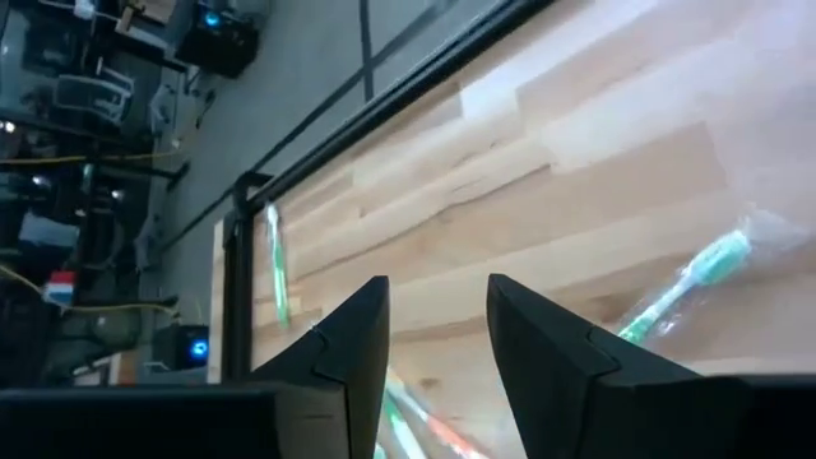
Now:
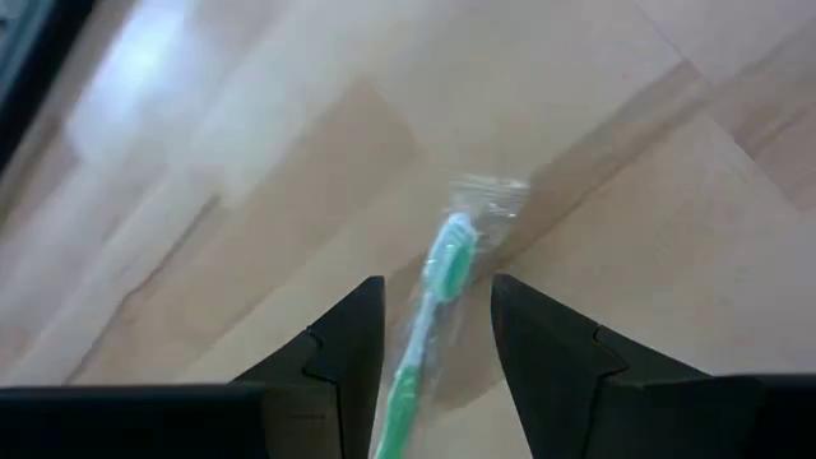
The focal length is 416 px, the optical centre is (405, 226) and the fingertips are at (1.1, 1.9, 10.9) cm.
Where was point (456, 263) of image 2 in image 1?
[724, 262]
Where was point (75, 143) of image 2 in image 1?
[462, 102]
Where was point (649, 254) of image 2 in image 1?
out of view
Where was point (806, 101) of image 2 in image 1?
out of view
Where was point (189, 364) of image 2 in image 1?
[476, 261]
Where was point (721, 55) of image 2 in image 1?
out of view
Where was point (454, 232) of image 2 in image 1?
[732, 242]
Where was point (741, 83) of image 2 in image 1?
out of view
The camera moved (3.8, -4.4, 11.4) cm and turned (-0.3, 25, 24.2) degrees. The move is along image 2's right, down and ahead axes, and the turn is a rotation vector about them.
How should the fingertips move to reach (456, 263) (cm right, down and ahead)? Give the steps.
In image 1: (724, 262)
Lens distortion: small
Without the rotation = (724, 262) rotated by (0.3, -25, -24.2) degrees = (491, 178)
Parallax in y = 178 - 263 = -85 px
Pixels from centre = 178 - 226 = -48 px
Depth = (focal length * move down - pixels from centre * move ahead) / parallax = (416 * (-4.4) - (-48) * 11.4) / (-85) = (-1830.4 - (-547.2)) / (-85) = -1283.2 / (-85) = 15.1 cm
Right of the camera = (x - centre x) * depth / focal length = (456 - 405) * 15.1 / 416 = 1.9 cm
Down from the camera = (y - centre y) * depth / focal length = (263 - 226) * 15.1 / 416 = 1.3 cm
Offset = (right, down, depth) - fingertips = (1.9, 1.3, 15.1) - (1.1, 1.9, 10.9) = (0.8, -0.6, 4.2) cm
Between the fingers? no
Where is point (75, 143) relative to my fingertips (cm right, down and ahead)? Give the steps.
In image 1: (462, 102)
Lens distortion: small
Without the rotation = (462, 102) rotated by (0.3, -25, -24.2) degrees = (220, 118)
Parallax in x = 220 - 75 = 145 px
Pixels from centre = 220 - 405 = -185 px
Depth = (focal length * move right - pixels from centre * move ahead) / parallax = (416 * 3.8 - (-185) * 11.4) / 145 = (1580.8 - (-2109)) / 145 = 3689.8 / 145 = 25.4 cm
Right of the camera ~ -20.4 cm
Down from the camera ~ -5.2 cm
Offset = (right, down, depth) - fingertips = (-20.4, -5.2, 25.4) - (1.1, 1.9, 10.9) = (-21.5, -7.1, 14.5) cm
Between the fingers? no
